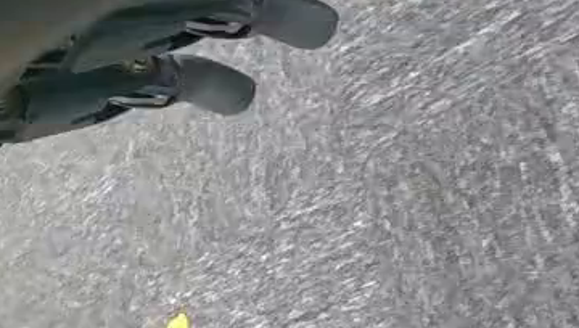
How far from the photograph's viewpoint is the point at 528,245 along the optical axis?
0.448 m

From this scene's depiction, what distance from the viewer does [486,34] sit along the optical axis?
47.8 centimetres

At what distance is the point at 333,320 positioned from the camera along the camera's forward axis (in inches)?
21.96

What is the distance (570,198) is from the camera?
1.415ft

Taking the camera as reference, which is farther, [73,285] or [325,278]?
[73,285]

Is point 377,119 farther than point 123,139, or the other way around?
point 123,139

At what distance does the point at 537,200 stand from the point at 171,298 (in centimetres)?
39.7

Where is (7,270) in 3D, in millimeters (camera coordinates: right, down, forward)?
(-376, 144, 936)

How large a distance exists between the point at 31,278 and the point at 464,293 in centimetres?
61.8

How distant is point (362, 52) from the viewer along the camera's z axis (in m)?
0.553

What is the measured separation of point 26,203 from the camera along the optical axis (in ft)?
2.991

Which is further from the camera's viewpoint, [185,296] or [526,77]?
[185,296]

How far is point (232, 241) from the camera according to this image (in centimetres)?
64.5

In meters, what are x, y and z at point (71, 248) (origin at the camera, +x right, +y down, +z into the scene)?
(-0.259, 0.101, 0.832)

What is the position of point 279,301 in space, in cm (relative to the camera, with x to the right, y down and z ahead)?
(-0.8, 12.0, 60.0)

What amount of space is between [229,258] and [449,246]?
23.4 centimetres

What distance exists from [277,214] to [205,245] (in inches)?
4.00

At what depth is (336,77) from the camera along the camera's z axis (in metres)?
0.569

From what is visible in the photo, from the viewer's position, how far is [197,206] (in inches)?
26.84

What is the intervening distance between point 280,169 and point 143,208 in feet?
0.667

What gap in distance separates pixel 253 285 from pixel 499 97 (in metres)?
0.281
